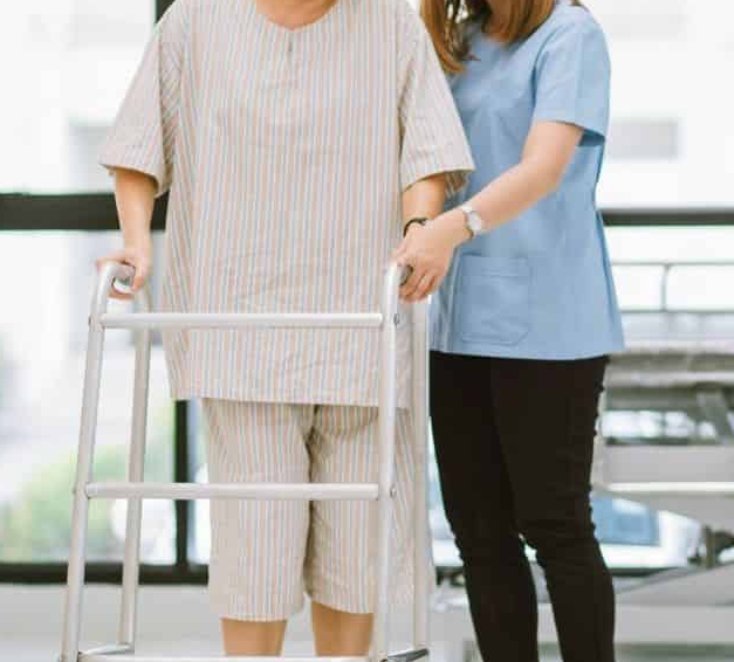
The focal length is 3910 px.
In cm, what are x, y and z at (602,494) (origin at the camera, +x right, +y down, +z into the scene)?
(47, 32, 776)

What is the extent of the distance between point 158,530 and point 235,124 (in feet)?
13.9

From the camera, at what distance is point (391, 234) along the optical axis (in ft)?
18.0

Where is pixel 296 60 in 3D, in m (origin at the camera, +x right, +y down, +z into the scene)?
(-0.10, -0.38, 5.44)

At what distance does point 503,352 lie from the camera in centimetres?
560

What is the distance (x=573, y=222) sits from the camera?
5.73 meters

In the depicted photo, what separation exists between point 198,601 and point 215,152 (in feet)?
12.7

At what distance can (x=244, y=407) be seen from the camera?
5.47 meters

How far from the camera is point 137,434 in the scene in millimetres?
5556

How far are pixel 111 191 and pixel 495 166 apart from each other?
154 inches

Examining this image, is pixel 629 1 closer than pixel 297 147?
No

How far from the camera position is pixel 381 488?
16.3 feet

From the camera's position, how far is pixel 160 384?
31.8 feet

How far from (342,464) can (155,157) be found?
508 mm

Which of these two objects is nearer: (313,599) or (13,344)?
(313,599)

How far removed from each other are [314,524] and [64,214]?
13.2 ft

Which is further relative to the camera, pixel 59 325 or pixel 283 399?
pixel 59 325

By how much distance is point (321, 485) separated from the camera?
493cm

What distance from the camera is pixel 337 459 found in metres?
5.52

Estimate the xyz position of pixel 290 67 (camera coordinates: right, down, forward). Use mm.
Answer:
(-106, -368, 5436)

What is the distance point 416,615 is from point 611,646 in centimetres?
40
